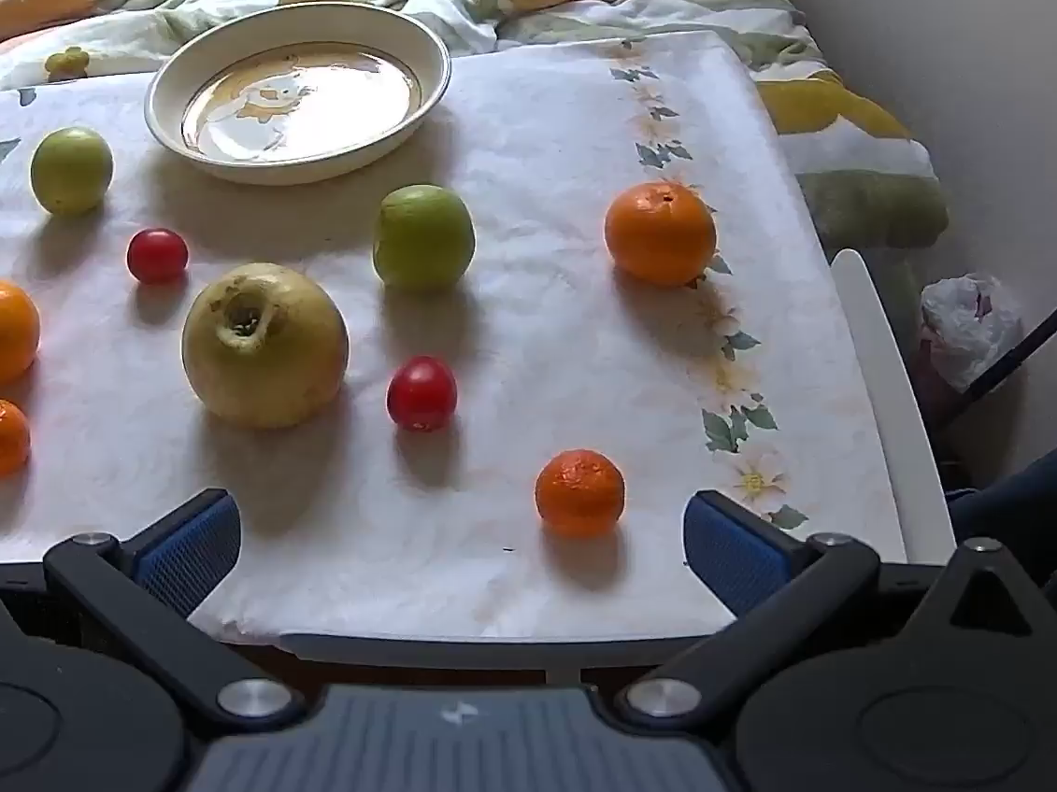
Pushing the small red fruit located at [423, 391] to the white bowl located at [377, 71] moves it, in depth from the camera, farther
The white bowl located at [377, 71] is the target; the vertical direction the small red fruit located at [423, 391] needs to travel in the image is up.
